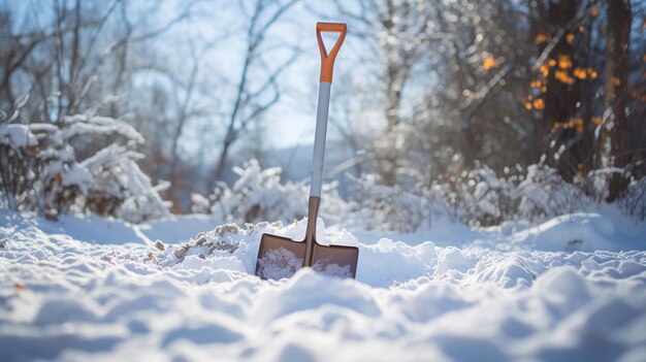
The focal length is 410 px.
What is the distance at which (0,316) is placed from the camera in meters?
1.23

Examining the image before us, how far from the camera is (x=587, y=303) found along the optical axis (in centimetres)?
129

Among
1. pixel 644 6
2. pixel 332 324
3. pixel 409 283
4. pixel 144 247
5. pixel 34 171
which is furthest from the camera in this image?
pixel 644 6

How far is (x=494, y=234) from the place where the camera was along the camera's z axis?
4902mm

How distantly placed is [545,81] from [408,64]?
5994 mm

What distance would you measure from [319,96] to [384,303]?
52.8 inches

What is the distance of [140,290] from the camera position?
146cm

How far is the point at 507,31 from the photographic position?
8.80 meters

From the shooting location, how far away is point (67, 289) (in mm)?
1483

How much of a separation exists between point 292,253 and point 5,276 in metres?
1.35

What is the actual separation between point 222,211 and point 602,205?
5379mm

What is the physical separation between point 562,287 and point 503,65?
8977 millimetres

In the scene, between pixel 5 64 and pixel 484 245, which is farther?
pixel 5 64

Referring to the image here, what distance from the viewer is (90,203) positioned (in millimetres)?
5559

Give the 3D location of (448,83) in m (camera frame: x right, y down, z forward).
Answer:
(3.32, -2.59, 10.81)

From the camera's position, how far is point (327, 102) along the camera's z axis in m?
2.45

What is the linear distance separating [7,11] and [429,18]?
39.9ft

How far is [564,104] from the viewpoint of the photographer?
8.12m

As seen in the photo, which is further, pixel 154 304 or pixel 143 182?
pixel 143 182

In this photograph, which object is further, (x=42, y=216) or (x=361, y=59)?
(x=361, y=59)

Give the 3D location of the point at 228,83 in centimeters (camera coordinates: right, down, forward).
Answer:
(-329, -341, 1424)

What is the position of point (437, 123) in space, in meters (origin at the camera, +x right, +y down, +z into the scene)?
(3.07, -1.55, 10.99)

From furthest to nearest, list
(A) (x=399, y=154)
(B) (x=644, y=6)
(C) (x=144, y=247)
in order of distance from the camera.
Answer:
1. (A) (x=399, y=154)
2. (B) (x=644, y=6)
3. (C) (x=144, y=247)
